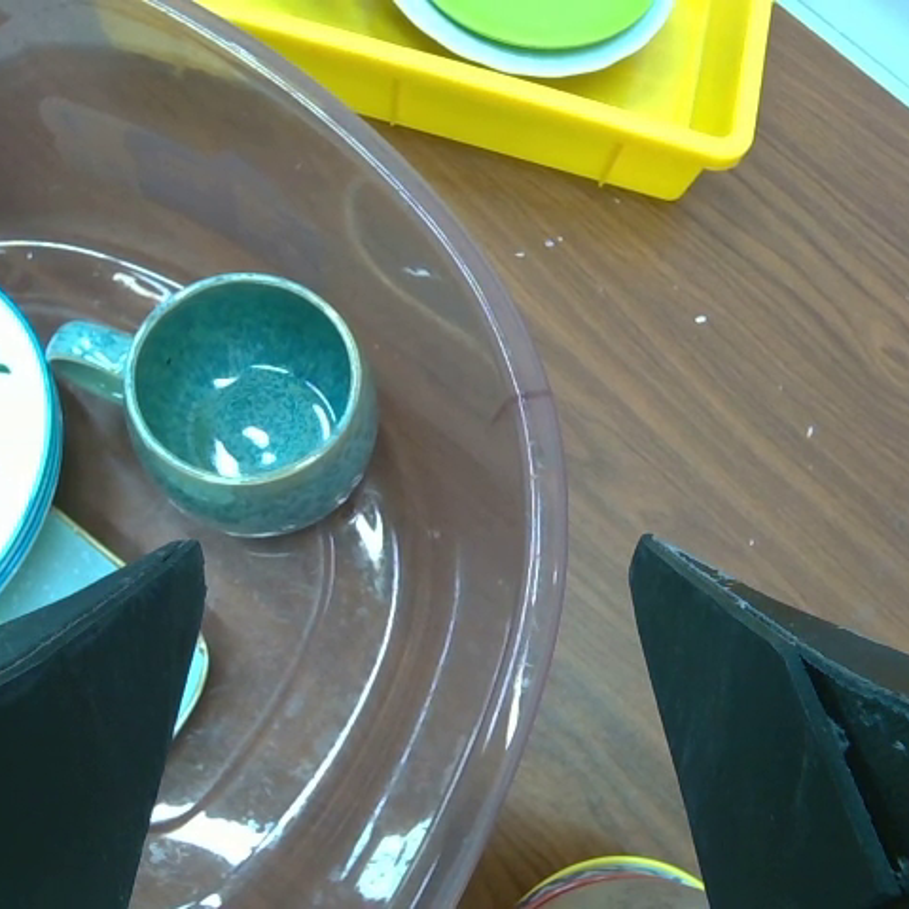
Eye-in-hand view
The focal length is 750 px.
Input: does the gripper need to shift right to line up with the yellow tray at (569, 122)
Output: yes
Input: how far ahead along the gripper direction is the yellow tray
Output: about 296 mm
